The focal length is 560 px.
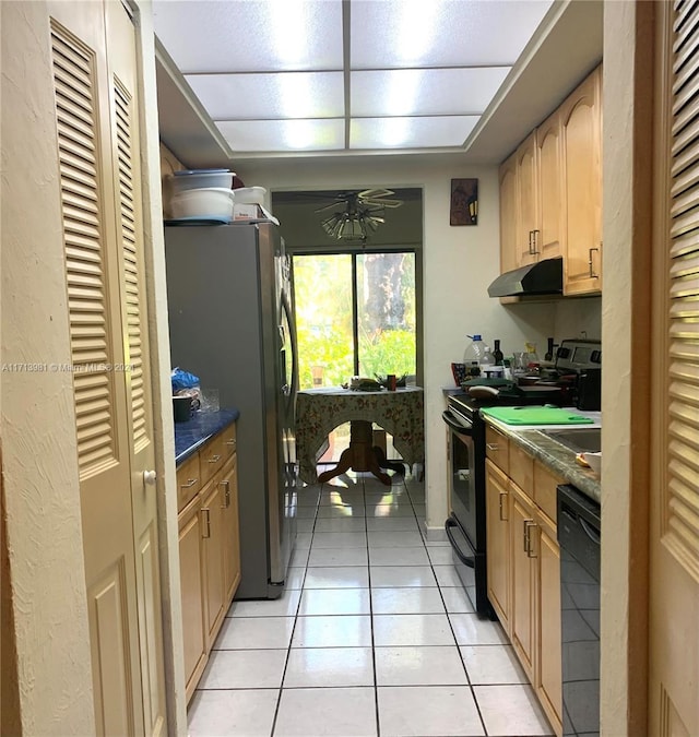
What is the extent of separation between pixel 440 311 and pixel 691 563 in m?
2.85

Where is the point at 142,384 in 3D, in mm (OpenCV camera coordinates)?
(-499, 39, 1341)

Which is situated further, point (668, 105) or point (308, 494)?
point (308, 494)

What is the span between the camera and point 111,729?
44.0 inches

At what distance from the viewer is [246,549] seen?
8.75 ft

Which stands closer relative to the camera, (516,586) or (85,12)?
(85,12)

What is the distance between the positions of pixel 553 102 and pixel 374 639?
2.42m

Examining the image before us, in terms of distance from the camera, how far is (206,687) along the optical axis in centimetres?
201

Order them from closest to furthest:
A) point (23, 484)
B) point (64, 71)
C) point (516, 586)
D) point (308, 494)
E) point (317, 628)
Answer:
point (23, 484) < point (64, 71) < point (516, 586) < point (317, 628) < point (308, 494)

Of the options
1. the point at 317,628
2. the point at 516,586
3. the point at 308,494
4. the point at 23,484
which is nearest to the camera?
the point at 23,484

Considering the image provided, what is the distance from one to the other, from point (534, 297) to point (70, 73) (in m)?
2.70

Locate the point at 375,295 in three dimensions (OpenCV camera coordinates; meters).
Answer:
(0.26, -0.73, 5.56)

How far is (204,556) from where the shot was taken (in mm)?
2041

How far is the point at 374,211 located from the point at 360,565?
3.26 m

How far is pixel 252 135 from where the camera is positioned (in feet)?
9.36

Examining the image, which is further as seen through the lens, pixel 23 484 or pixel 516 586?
pixel 516 586

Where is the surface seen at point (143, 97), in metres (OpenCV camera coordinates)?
(-0.50, -0.66, 1.36)

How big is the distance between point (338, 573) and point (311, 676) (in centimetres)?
90

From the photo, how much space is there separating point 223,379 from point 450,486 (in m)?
1.44

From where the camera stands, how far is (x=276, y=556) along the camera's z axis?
2686 millimetres

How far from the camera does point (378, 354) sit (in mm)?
5598

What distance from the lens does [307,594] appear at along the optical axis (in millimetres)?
2725

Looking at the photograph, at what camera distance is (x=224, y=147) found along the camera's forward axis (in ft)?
9.77
